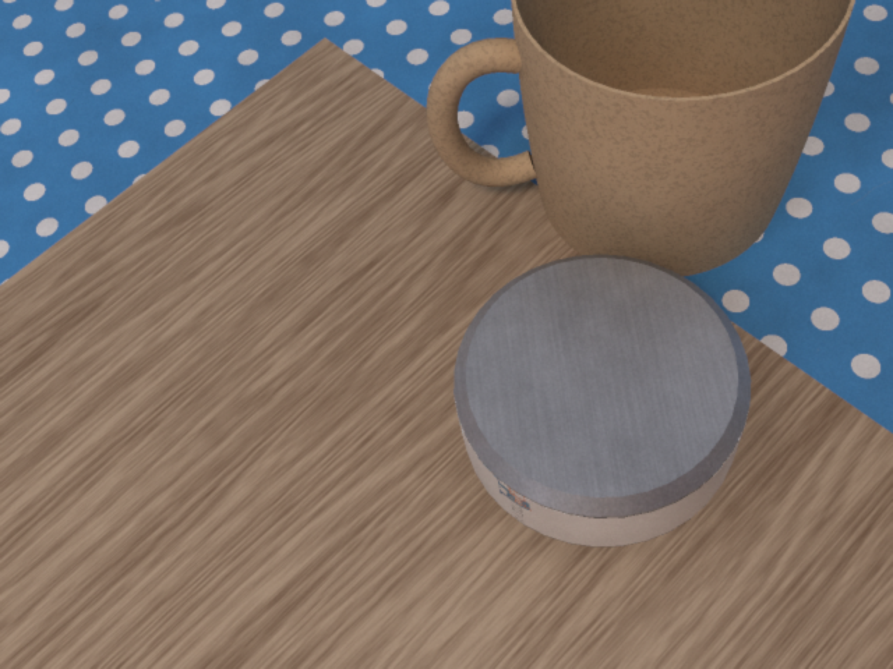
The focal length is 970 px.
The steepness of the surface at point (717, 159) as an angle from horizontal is 88°.
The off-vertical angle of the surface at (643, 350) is 90°.
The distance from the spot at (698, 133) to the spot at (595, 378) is 73 mm.
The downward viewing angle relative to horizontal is 60°.
